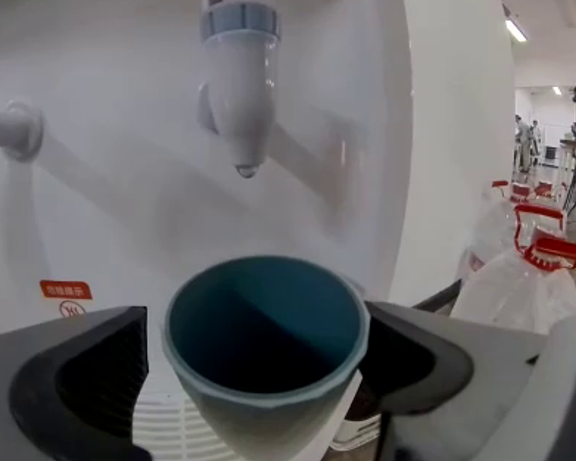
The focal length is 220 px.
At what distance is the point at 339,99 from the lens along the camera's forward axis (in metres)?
0.114

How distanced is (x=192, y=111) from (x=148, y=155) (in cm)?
3.2

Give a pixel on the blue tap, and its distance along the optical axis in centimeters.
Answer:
(239, 89), 5.2 centimeters

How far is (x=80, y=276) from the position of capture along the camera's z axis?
9.8 cm

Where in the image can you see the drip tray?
(167, 442)

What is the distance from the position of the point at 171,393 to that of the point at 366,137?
0.263 metres

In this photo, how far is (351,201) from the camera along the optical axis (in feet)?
0.492

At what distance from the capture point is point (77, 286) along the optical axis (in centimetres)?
9.9

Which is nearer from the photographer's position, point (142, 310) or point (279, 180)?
point (142, 310)

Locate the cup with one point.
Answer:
(267, 355)

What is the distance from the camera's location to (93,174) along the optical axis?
0.083 meters

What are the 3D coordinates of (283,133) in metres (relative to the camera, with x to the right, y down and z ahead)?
(-0.001, -0.052, 0.113)

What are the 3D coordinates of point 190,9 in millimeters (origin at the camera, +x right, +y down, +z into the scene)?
(-44, -106, 68)

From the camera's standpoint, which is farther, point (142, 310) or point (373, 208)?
point (373, 208)

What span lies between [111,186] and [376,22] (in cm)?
18.3

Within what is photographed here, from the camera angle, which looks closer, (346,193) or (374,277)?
(346,193)

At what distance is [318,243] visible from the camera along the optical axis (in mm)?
153

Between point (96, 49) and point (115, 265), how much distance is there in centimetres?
11.7

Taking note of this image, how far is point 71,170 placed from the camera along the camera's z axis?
0.077 meters

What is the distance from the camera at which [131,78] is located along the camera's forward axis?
0.073m
